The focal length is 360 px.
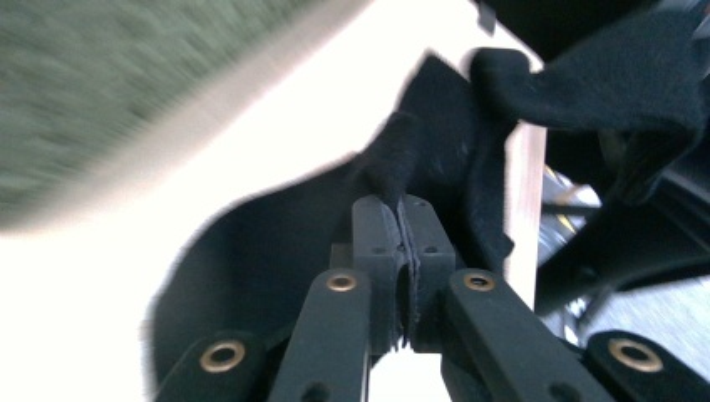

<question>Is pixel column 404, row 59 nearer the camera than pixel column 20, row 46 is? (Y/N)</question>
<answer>N</answer>
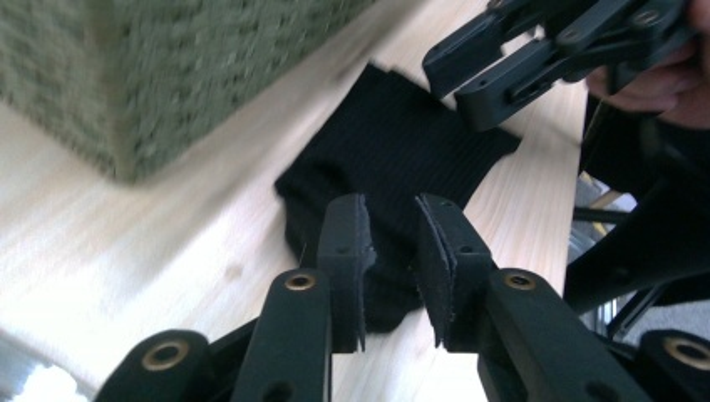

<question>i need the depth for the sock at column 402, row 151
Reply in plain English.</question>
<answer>I'd say 193 millimeters.</answer>
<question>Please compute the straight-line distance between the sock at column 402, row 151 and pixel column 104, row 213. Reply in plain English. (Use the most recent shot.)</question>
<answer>Roughly 134 millimeters in a straight line.</answer>
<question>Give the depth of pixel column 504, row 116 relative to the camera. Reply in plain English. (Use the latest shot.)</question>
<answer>Its depth is about 148 millimeters.</answer>
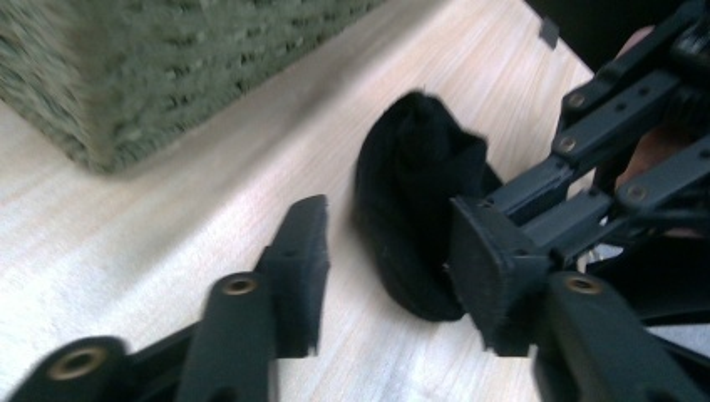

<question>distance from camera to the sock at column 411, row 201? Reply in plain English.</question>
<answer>110 millimeters or so.</answer>
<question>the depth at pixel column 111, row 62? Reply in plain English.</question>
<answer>77 millimeters from the camera.</answer>
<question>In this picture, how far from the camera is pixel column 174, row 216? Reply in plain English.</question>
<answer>116 millimeters from the camera.</answer>
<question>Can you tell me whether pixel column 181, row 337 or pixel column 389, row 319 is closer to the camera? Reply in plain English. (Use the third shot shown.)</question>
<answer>It's pixel column 181, row 337.</answer>
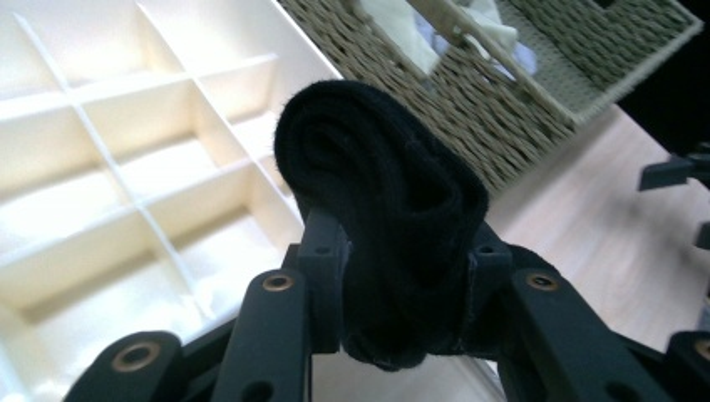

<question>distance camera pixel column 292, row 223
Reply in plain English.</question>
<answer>Roughly 185 millimeters from the viewpoint.</answer>
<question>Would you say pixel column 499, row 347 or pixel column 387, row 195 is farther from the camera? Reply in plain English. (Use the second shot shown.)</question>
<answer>Looks like pixel column 387, row 195.</answer>
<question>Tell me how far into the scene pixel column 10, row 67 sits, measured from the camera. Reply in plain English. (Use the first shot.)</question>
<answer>The depth is 79 millimeters.</answer>
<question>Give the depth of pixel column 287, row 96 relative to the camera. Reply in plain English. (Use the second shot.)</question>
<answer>Its depth is about 187 millimeters.</answer>
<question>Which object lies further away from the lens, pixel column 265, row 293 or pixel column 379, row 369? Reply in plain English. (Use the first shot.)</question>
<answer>It would be pixel column 379, row 369.</answer>
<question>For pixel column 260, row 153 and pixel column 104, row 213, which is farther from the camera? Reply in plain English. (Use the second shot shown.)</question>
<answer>Pixel column 260, row 153 is further.</answer>
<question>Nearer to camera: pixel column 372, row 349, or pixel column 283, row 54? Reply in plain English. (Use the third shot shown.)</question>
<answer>Pixel column 372, row 349 sits closer.</answer>
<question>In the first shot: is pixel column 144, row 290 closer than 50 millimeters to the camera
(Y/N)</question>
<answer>N</answer>
